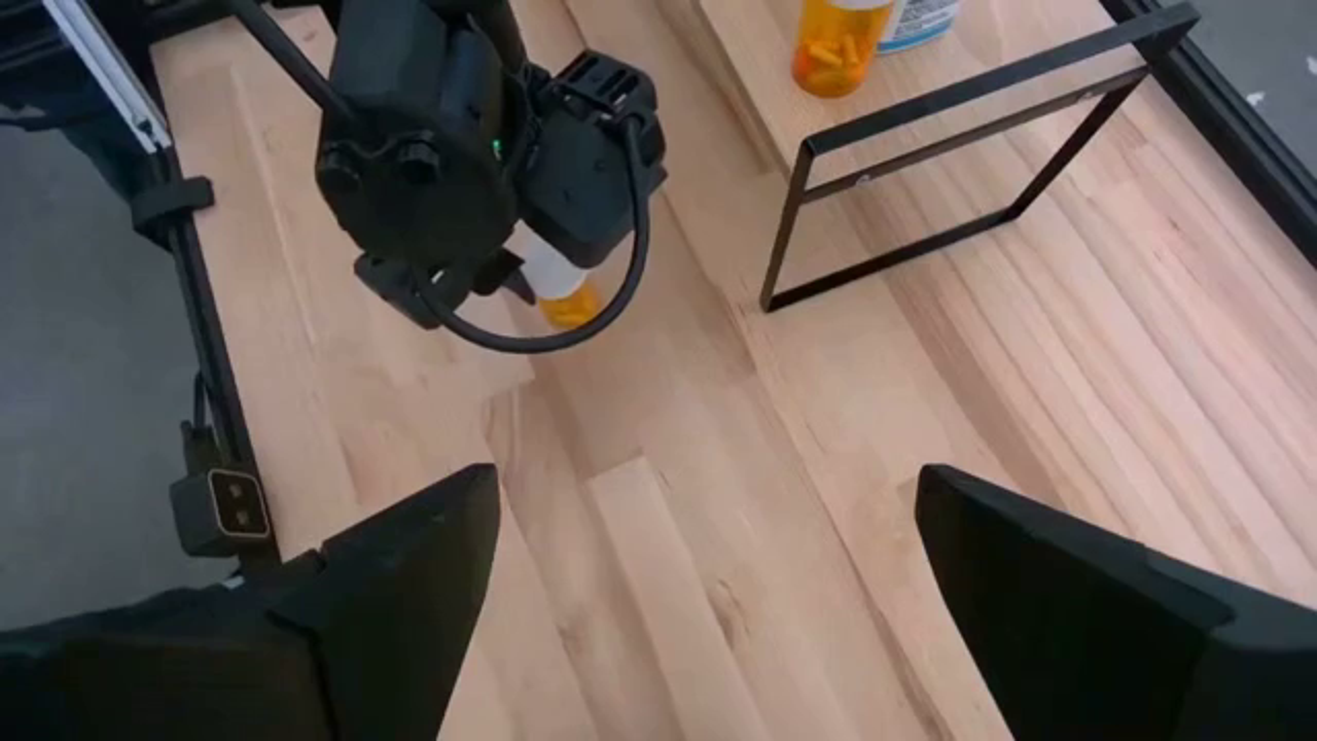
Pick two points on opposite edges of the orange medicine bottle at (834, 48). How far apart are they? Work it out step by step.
Real size ≈ 3.7 cm
Edges: (797, 48), (875, 48)
Size in the image = 875 − 797 = 78 px
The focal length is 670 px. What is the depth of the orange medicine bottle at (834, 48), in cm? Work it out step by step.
Distance = focal length × real size ÷ size in the image = 670 × 3.7 ÷ 78 = 31.8 cm
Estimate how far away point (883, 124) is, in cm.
30.2
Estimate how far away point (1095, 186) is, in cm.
48.9
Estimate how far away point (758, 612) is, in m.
0.411
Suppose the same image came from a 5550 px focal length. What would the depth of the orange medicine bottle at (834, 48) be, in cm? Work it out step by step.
Distance = focal length × real size ÷ size in the image = 5550 × 3.7 ÷ 78 = 263.3 cm
